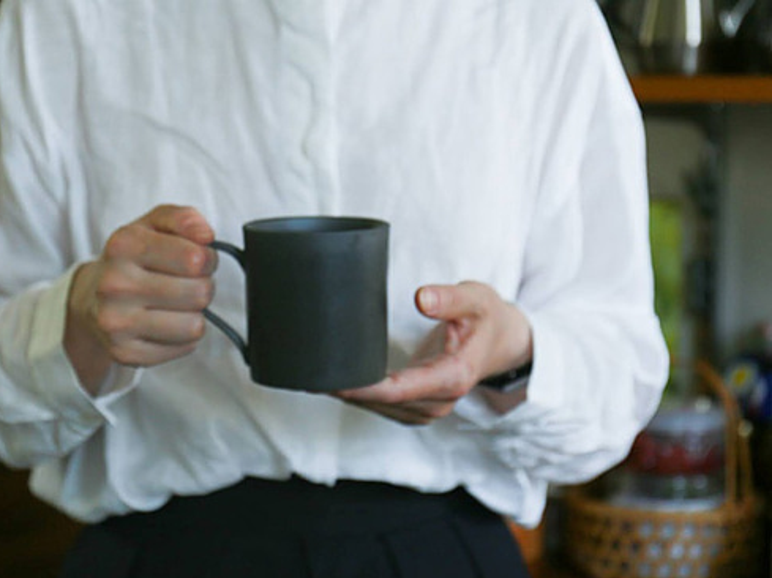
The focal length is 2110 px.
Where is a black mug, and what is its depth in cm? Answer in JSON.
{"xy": [313, 302], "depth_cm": 126.1}
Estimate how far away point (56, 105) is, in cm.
146.3
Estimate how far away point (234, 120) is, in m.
1.442
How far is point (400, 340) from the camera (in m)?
1.450
